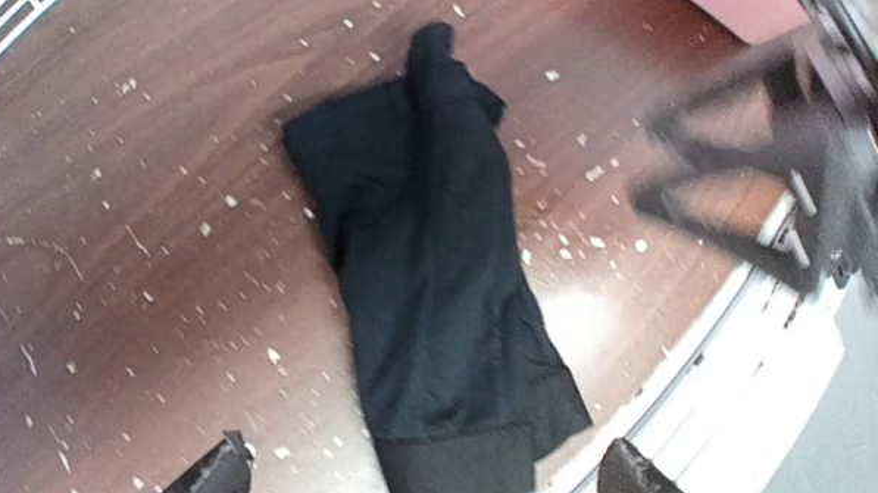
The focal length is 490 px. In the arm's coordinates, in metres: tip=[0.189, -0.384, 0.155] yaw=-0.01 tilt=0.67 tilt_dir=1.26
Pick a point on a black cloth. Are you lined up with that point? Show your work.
Black cloth: at (468, 390)
Spot straight below the gripper: (363, 382)
Gap right in the picture ≈ 0.046 m
Gap up in the picture ≈ -0.004 m
Picture right, in the arm's axes = (cos(yaw), sin(yaw)) = (cos(-0.01), sin(-0.01)) = (1.000, -0.010)
Picture up, in the arm's axes = (-sin(yaw), cos(yaw)) = (0.010, 1.000)
Move = gap right * picture right + gap up * picture up = 0.046 * (1.000, -0.010) + (-0.004) * (0.010, 1.000) = (0.046, -0.004) m
New position = tip + move = (0.189, -0.384) + (0.046, -0.004) = (0.235, -0.388) m
Distance to move = sqrt(0.046^2 + (-0.004)^2) = 0.046 m
Lined up (within 0.02 m)? 0.046 >= 0.02, so no
